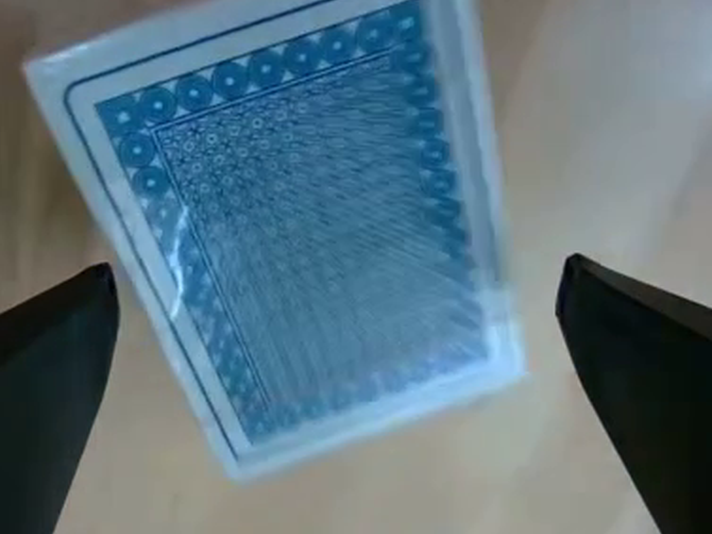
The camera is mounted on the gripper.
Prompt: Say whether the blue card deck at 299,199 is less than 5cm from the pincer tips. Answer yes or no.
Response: yes

